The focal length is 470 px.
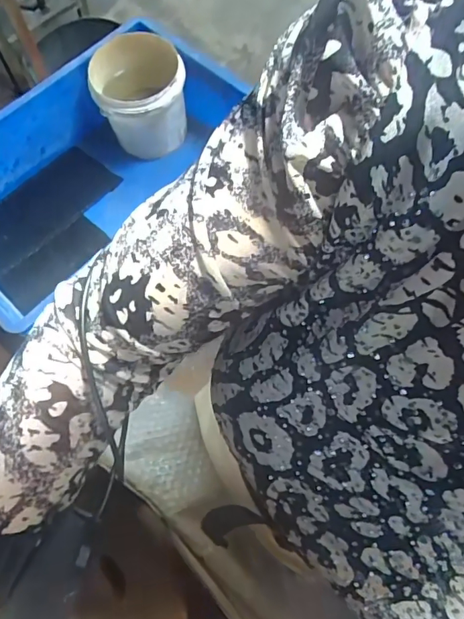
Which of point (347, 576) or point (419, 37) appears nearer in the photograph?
point (419, 37)

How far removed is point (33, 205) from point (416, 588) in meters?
0.85

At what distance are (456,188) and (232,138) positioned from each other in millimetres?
98

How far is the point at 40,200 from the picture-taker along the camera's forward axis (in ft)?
2.89

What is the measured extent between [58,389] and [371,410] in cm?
16.9

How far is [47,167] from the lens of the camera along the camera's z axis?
2.939 feet

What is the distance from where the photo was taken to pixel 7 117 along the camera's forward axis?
0.78 meters

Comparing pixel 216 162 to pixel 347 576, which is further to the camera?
pixel 347 576

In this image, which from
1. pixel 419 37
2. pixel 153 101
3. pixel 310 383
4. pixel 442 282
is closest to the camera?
pixel 419 37

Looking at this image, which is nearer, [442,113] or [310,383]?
[442,113]

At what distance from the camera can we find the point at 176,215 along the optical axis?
0.23m

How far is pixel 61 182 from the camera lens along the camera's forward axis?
0.90 meters

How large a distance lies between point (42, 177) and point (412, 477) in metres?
0.87

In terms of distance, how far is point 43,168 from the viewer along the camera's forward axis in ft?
2.93

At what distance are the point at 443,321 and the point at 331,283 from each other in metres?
0.05

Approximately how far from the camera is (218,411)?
0.975ft

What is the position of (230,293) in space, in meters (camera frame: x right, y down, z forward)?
(0.000, -0.008, 0.232)

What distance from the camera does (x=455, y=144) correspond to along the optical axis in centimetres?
17.2

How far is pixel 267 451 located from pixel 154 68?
0.85 metres

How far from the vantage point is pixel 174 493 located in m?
0.57

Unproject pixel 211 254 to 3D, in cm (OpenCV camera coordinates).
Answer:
(-1.0, -2.6, 22.1)

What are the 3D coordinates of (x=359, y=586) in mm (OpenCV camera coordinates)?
(69, 150, 257)

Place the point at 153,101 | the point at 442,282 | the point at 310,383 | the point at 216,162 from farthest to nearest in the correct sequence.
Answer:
the point at 153,101
the point at 310,383
the point at 216,162
the point at 442,282
